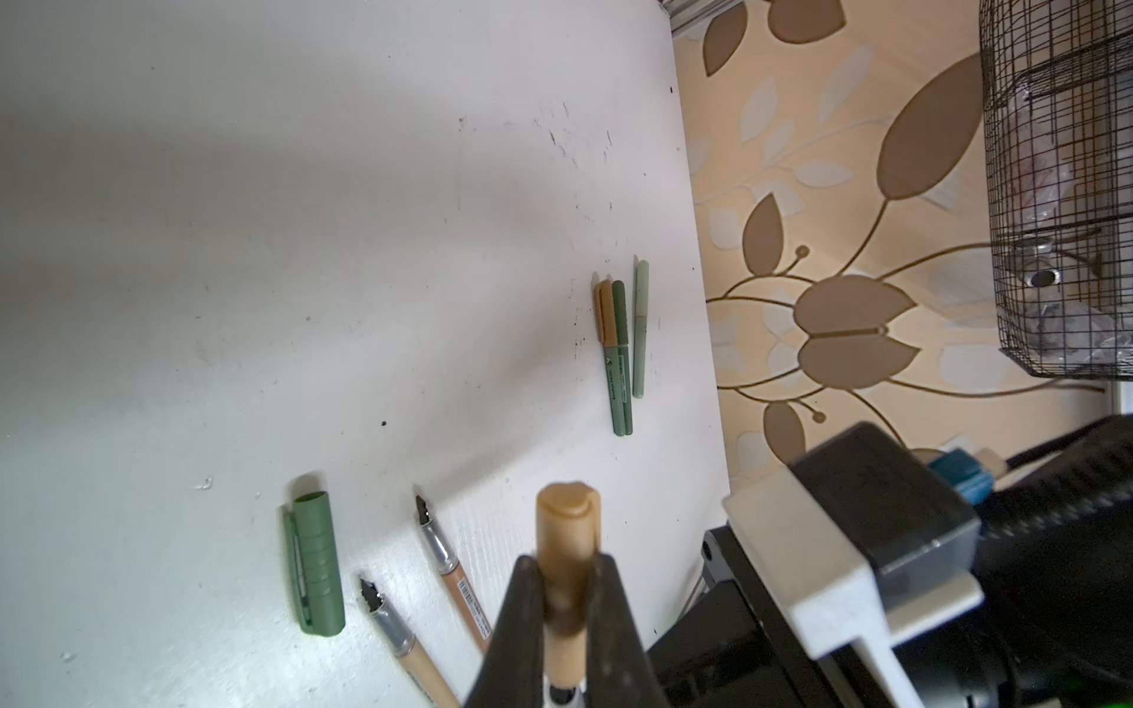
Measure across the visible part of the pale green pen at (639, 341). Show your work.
Actual size ≈ 13.7 cm
Edges: (638, 398), (642, 261)
Size in pixels = √((642 - 638)² + (398 - 261)²) = 137 px
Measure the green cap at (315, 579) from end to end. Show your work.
Actual size ≈ 5.7 cm
Edges: (304, 495), (323, 635)
Size in pixels = √((323 - 304)² + (635 - 495)²) = 141 px
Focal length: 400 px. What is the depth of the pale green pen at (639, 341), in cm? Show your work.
Depth = focal length · actual size / size in pixels = 400 · 13.7 / 137 = 40.0 cm
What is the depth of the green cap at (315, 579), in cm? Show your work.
Depth = focal length · actual size / size in pixels = 400 · 5.7 / 141 = 16.2 cm
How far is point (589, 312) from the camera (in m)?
0.357
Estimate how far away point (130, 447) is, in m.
0.136
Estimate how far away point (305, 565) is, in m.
0.166
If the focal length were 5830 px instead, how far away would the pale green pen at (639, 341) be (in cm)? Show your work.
Depth = focal length · actual size / size in pixels = 5830 · 13.7 / 137 = 583.0 cm
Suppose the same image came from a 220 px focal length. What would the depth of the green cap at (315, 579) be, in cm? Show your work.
Depth = focal length · actual size / size in pixels = 220 · 5.7 / 141 = 8.9 cm
